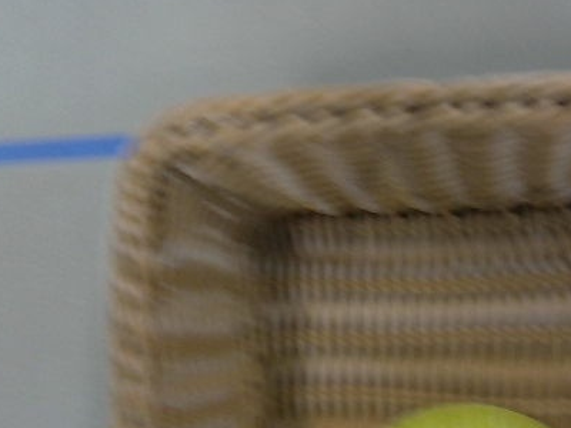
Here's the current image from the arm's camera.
which farther the point at column 337, row 186 or the point at column 7, row 3:
The point at column 7, row 3.
the point at column 226, row 10 camera distance:
12 inches.
lens-to-point at column 197, row 417 distance:
10 inches.
lens-to-point at column 300, row 367 distance:
11 inches.
the point at column 163, row 96 z-depth:
12 inches.
distance camera to the point at column 207, row 32:
12 inches.
